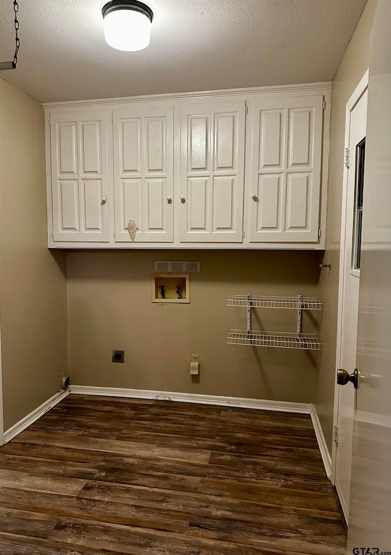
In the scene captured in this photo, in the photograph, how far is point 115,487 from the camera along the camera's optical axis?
1.96 meters

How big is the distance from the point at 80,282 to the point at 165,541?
6.95 feet

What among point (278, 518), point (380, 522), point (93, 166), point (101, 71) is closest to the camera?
point (380, 522)

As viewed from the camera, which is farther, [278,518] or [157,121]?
[157,121]

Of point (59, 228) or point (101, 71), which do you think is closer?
point (101, 71)

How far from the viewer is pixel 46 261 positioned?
285 cm

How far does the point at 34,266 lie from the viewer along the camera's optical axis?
8.86ft

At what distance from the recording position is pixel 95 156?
271cm

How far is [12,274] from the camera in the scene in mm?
2459

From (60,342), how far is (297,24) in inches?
111

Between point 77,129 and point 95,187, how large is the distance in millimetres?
467

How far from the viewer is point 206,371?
303 centimetres

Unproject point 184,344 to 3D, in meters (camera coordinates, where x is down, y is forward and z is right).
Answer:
(0.58, 3.05, -0.10)

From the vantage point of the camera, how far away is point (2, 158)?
233 centimetres

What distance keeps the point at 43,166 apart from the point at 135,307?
4.43 feet

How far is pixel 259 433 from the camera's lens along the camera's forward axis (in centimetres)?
254

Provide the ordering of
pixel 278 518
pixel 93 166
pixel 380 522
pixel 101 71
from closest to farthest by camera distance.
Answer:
pixel 380 522 → pixel 278 518 → pixel 101 71 → pixel 93 166

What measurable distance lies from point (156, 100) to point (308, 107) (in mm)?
1084

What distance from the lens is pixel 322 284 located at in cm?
257

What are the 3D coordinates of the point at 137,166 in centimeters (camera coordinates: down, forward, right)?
(-84, 267, -44)

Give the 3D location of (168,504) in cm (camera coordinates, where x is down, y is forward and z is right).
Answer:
(118, 183, -14)

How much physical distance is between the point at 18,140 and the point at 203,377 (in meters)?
2.31

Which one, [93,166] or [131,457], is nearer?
[131,457]
